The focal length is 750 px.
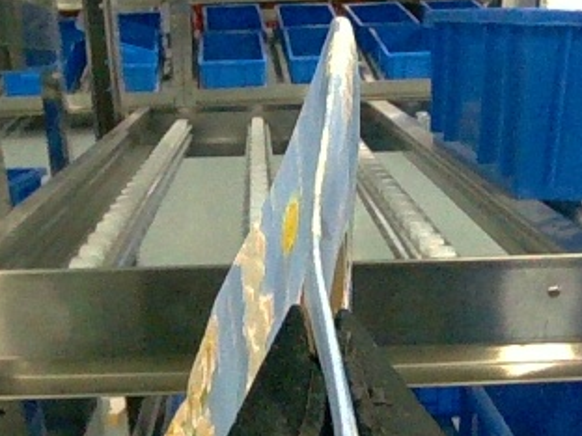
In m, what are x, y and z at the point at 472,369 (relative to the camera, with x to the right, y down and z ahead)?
(0.133, 0.111, 0.569)

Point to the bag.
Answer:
(282, 310)

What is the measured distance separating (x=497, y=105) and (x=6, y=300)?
19.63 inches

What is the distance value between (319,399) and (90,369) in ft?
1.669

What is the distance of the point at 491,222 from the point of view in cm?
74.4

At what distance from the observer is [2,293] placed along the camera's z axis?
1.744ft

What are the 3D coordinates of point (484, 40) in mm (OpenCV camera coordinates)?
(198, -185, 765)

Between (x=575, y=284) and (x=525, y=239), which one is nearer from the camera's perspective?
(x=575, y=284)

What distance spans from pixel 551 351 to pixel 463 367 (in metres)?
0.068

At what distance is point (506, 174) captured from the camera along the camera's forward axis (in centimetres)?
73.1

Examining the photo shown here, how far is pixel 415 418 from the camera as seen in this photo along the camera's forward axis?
0.079 meters

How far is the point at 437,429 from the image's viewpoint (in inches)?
3.05

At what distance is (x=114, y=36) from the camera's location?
45.26 inches

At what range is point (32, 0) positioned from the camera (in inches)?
44.00

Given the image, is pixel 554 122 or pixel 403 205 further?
pixel 403 205

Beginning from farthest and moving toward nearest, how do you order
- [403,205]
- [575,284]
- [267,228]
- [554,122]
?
[403,205], [554,122], [575,284], [267,228]

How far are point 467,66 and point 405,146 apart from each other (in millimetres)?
282

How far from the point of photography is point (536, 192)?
27.69 inches
